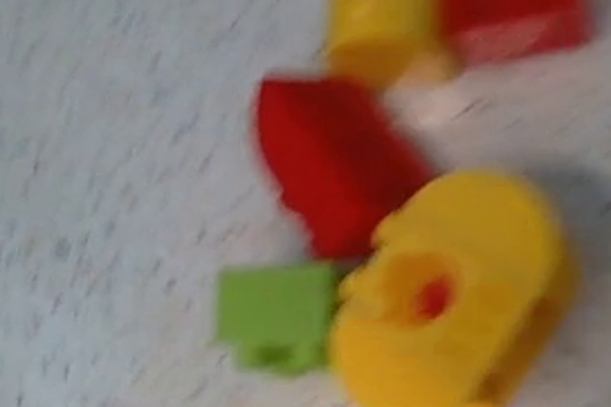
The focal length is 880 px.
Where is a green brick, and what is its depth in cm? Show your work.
Position in the image: (272, 309)
Endpoints: (277, 266), (277, 372)
Size in pixels = 372 - 266 = 106 px
Physical size ≈ 2.7 cm
Distance = focal length * physical size / size in pixels = 880 * 2.7 / 106 = 22.4 cm
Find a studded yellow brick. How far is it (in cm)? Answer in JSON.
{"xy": [387, 39], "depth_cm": 22.0}
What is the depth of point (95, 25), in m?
0.291
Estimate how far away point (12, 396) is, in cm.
27.6
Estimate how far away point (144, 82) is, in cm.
28.0
